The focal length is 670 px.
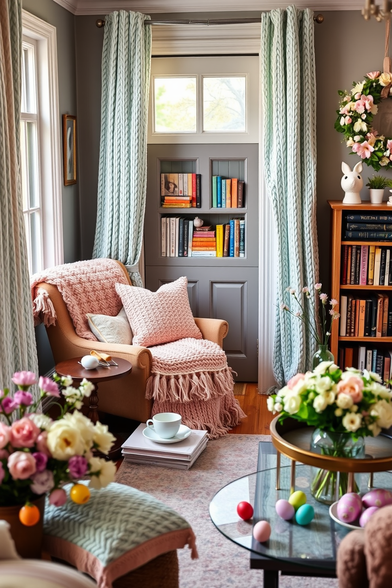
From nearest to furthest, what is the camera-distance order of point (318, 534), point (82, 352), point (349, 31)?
point (318, 534)
point (82, 352)
point (349, 31)

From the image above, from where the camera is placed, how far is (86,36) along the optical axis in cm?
434

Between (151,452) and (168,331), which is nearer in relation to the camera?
(151,452)

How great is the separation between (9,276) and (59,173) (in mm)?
1375

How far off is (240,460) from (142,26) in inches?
105

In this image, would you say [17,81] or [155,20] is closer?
[17,81]

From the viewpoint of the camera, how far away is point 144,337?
12.4ft

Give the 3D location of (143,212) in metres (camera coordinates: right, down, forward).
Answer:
(-0.34, -0.53, 4.34)

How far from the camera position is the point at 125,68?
4176 mm

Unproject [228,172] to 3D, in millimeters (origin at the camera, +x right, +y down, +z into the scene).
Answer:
(218, -820, 4566)

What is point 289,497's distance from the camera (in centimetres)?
226

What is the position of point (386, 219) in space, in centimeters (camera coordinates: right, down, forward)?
(114, -45, 404)

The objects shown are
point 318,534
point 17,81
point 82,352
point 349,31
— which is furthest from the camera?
point 349,31

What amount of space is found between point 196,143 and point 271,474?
266 centimetres

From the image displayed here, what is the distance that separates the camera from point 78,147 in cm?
446

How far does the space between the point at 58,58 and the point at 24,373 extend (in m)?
2.81

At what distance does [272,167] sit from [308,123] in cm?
34

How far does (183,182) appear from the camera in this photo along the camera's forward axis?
4574mm

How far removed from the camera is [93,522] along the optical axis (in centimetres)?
187

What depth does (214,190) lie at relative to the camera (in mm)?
4531

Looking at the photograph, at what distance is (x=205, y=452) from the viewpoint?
3504 mm

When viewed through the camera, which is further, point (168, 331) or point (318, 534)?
point (168, 331)

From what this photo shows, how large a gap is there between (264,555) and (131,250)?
2.67 metres
